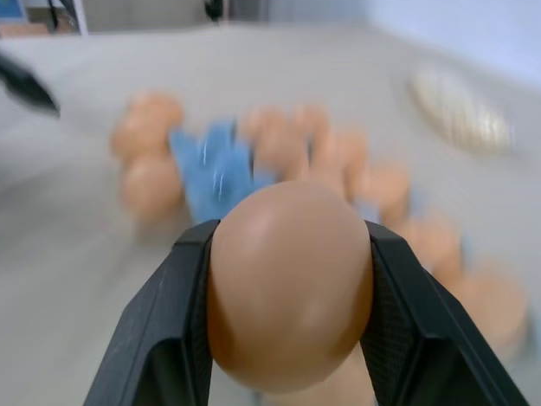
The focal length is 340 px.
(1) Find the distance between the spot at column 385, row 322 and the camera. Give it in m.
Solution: 0.068 meters from the camera.
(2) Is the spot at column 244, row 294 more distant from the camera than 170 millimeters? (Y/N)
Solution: N.
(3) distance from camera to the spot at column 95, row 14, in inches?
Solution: Its depth is about 33.3 inches.
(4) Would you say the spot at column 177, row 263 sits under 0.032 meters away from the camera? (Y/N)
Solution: N.
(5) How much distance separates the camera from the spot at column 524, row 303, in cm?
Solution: The depth is 16.9 centimeters.
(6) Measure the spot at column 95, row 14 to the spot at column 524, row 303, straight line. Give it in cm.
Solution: ~103.0 centimeters
